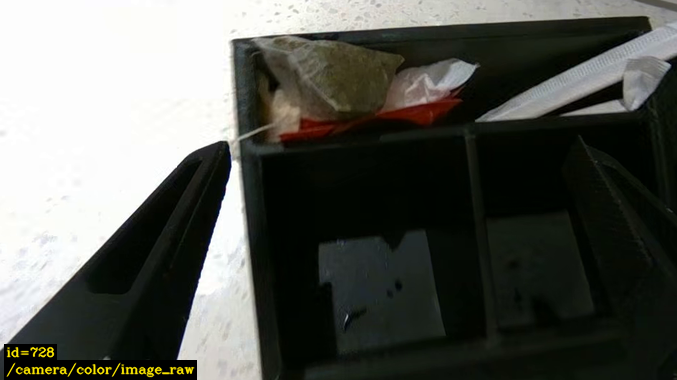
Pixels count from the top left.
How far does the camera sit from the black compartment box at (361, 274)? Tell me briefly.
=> It's about 22.1 centimeters away.
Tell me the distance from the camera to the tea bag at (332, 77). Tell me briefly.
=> About 14.4 centimeters from the camera.
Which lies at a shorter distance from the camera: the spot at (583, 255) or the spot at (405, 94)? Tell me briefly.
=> The spot at (405, 94) is closest.
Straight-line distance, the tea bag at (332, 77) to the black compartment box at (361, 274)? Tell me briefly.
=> approx 10.9 centimeters
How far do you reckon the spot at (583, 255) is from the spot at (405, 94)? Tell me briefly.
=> Around 13.9 centimeters.
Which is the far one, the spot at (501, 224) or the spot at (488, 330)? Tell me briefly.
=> The spot at (501, 224) lies farther out.
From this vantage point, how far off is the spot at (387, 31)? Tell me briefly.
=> That's 16.3 centimeters.
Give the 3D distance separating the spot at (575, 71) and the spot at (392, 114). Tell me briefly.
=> 8.3 centimeters or so.
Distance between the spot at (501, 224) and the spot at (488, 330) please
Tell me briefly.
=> That's roughly 8.2 centimeters.
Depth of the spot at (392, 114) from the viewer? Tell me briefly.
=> Roughly 15.8 centimeters.
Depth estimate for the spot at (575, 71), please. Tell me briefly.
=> It's about 17.9 centimeters away.
